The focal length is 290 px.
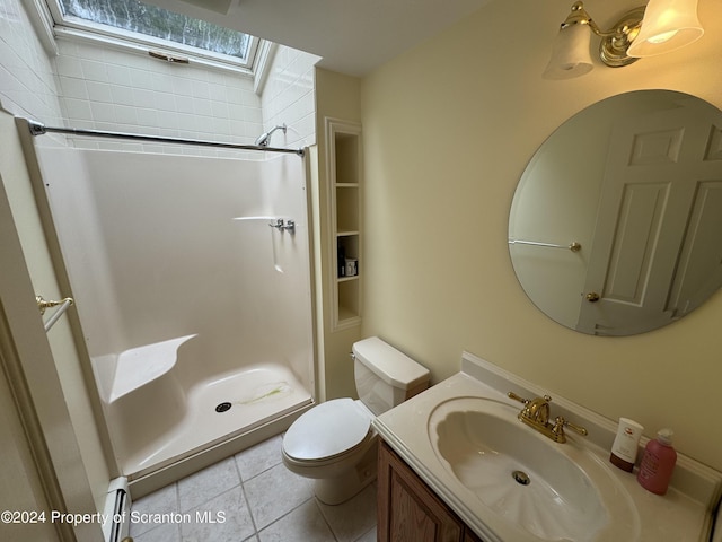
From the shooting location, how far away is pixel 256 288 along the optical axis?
8.09ft

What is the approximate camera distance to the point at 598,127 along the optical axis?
0.79 metres

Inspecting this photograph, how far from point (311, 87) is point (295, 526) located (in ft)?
7.09

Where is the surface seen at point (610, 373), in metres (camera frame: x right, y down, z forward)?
(0.74, 0.30, 0.85)

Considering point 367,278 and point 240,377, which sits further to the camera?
point 240,377

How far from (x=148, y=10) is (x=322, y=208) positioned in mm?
1684

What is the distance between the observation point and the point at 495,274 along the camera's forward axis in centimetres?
109

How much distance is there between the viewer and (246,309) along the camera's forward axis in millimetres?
2463

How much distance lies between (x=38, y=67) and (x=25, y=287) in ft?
5.52

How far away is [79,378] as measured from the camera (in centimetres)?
124

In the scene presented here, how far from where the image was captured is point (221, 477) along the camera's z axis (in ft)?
5.32

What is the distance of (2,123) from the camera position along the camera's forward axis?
920 millimetres

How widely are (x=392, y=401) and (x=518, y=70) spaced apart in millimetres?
1390

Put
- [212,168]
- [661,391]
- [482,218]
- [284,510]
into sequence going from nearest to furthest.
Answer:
[661,391]
[482,218]
[284,510]
[212,168]

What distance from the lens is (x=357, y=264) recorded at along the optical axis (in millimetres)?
1809

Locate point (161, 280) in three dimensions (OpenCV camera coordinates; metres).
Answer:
(-1.45, 0.07, 2.09)

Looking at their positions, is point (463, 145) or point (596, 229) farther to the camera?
point (463, 145)

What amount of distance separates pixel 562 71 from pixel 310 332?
1684mm

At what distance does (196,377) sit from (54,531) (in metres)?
1.88

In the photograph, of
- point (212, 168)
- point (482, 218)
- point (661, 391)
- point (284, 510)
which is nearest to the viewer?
point (661, 391)

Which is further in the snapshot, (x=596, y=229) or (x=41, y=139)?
(x=41, y=139)

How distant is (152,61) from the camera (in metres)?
1.97

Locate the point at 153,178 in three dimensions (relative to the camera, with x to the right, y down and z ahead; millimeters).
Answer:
(-1436, -638, 1986)
